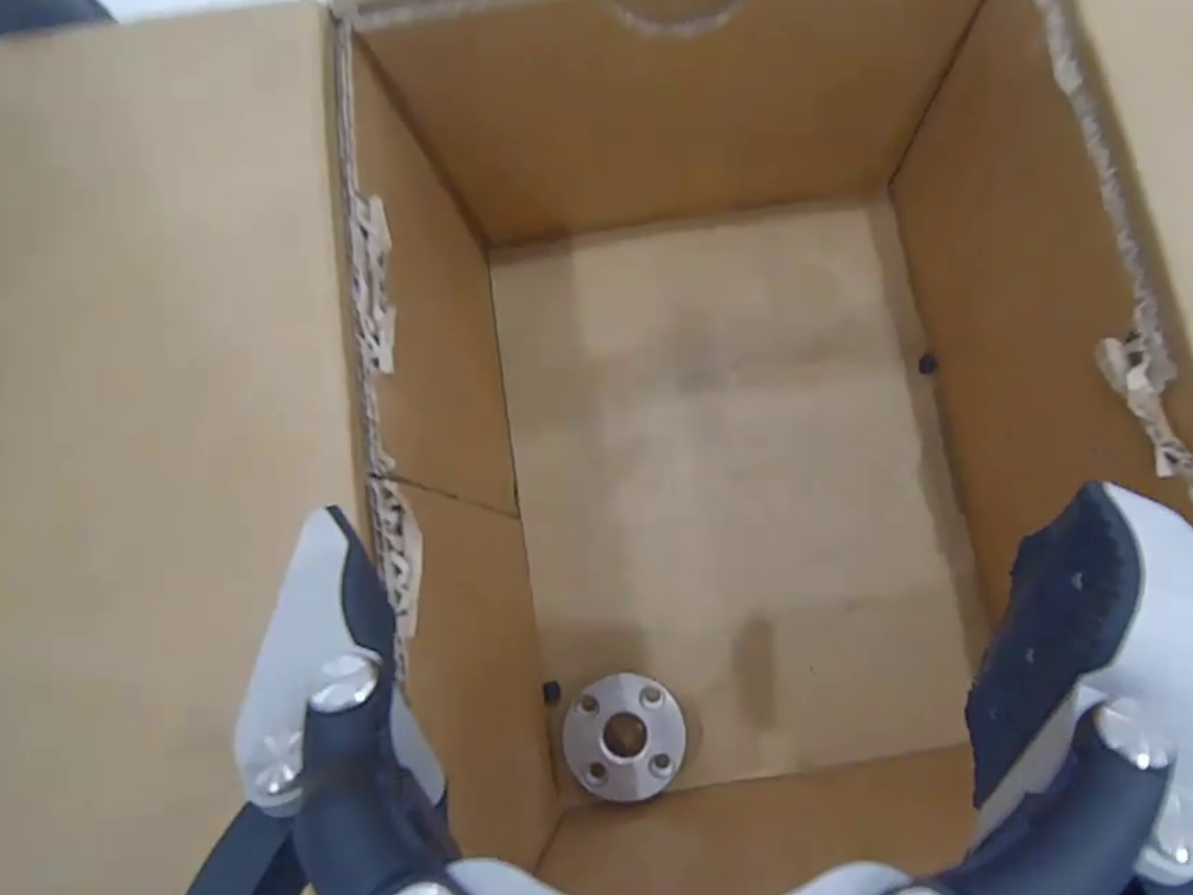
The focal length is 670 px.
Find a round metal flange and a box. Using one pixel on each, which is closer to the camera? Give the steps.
Round metal flange: at (627, 725), depth ≈ 31.3 cm
Box: at (701, 99), depth ≈ 26.7 cm
Compare the depths: 26.7 < 31.3
Closer: box
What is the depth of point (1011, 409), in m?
0.273
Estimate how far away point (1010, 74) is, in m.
0.226
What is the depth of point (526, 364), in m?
0.343
